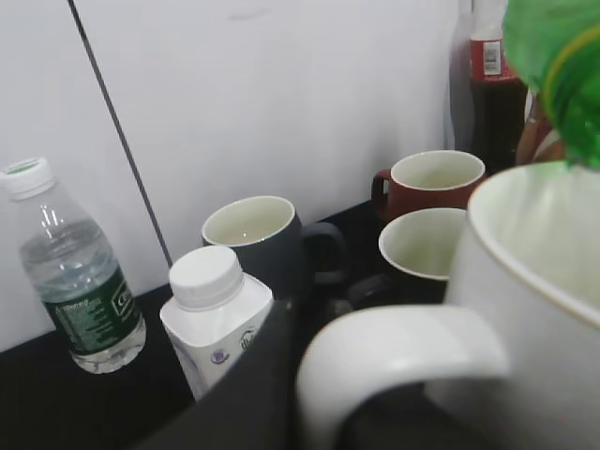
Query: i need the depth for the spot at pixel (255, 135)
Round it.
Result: 45 cm
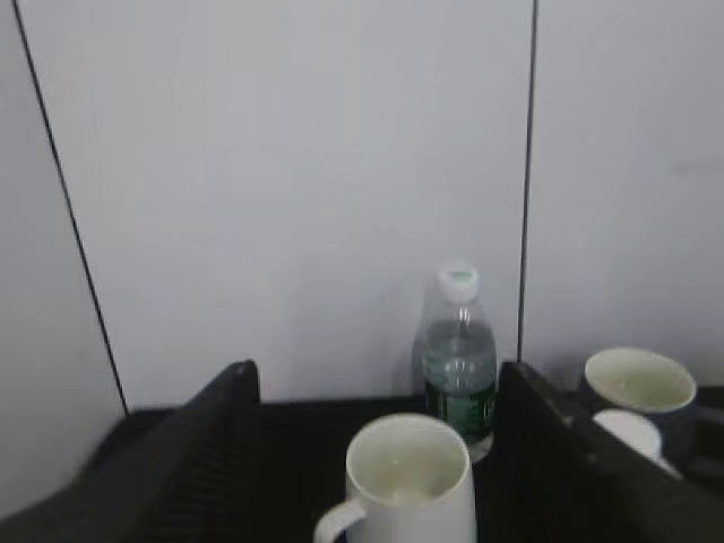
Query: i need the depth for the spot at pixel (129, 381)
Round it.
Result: 53 cm
